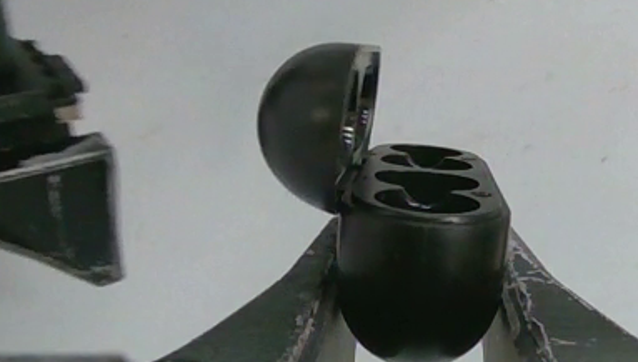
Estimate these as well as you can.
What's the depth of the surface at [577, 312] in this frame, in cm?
~9.2 centimeters.

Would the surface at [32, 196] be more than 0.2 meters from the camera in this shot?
Yes.

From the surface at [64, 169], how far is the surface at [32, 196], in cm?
~1.7 centimeters.

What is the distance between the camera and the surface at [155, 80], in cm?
~54.4 centimeters.

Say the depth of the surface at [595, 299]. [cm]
~38.6 centimeters.

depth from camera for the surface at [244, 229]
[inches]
~18.9 inches.

